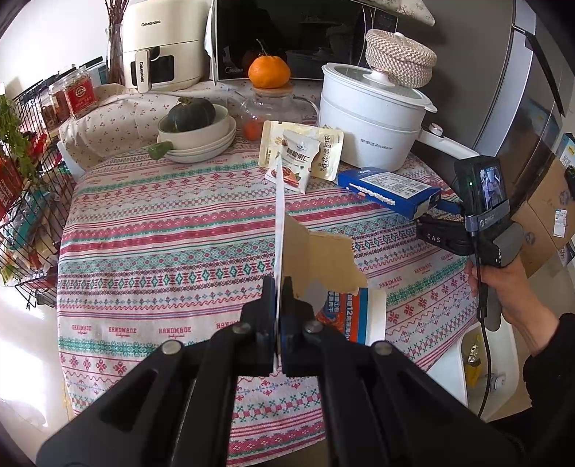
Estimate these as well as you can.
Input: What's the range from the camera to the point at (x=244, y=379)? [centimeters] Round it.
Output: 19 cm.
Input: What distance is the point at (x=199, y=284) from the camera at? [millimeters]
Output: 256 mm.
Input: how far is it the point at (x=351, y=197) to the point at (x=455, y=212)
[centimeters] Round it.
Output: 18 cm.
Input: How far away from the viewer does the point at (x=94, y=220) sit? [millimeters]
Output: 282 mm.
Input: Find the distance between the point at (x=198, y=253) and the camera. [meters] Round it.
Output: 0.28 m.
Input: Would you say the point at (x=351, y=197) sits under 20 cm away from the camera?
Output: No.
